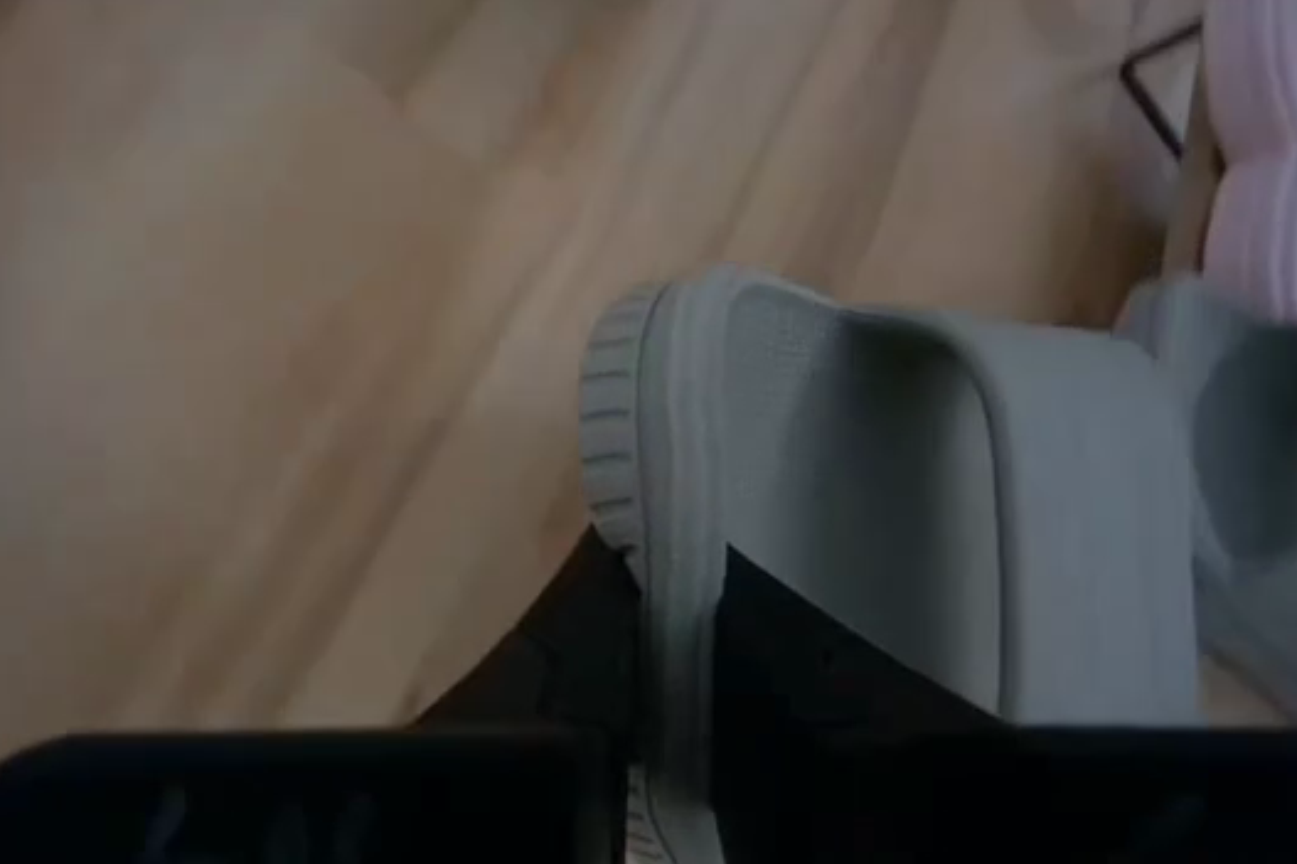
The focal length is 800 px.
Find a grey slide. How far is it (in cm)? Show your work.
Pixel: (1271, 377)
Edges: (1241, 311), (1241, 670)
Apparent span = 670 - 311 = 359 px
Real span ≈ 11.2 cm
Distance = focal length × real span / apparent span = 800 × 11.2 / 359 = 25.0 cm
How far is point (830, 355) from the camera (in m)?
0.126
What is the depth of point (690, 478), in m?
0.089
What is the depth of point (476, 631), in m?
0.175
